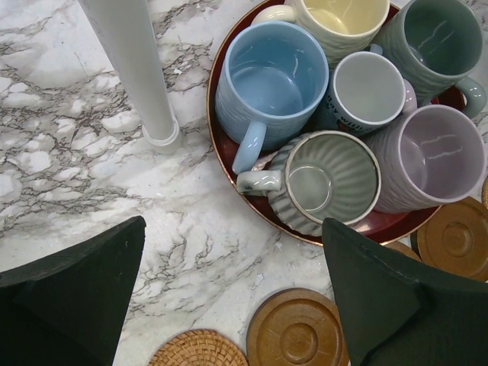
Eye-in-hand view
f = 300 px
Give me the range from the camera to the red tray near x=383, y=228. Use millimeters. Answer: 335 mm
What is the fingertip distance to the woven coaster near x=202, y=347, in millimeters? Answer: 206 mm
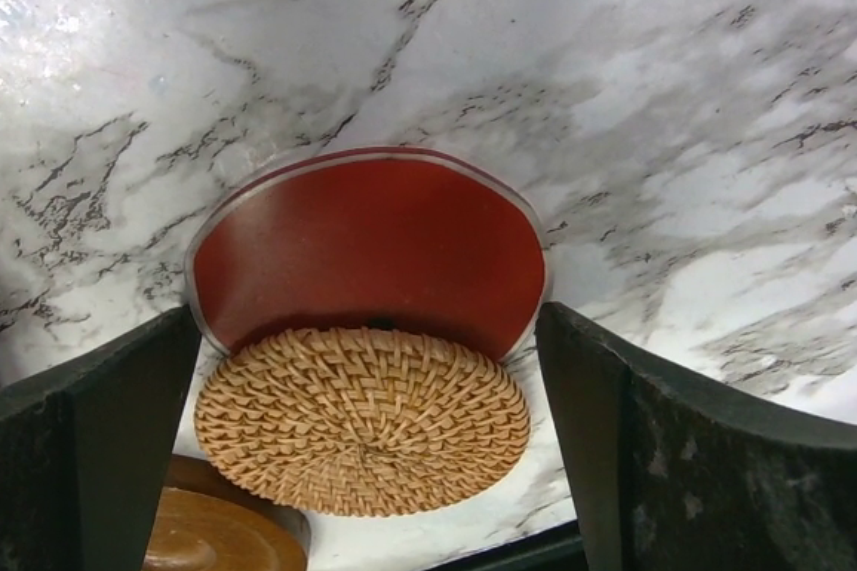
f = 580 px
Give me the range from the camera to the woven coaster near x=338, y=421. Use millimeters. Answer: 163 mm
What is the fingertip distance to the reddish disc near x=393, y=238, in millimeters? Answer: 26 mm
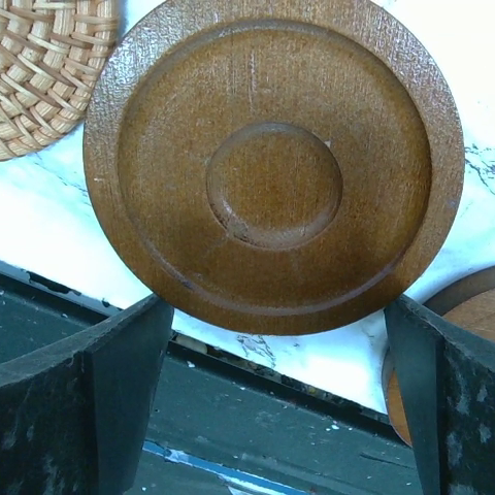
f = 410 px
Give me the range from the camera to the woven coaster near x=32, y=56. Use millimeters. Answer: 106 mm
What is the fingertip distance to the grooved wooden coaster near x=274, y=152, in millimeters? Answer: 57 mm
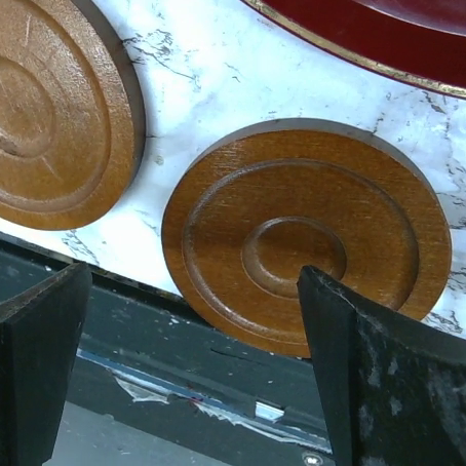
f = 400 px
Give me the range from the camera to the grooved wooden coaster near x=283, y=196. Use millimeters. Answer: 145 mm
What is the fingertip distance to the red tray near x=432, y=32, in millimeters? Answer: 106 mm
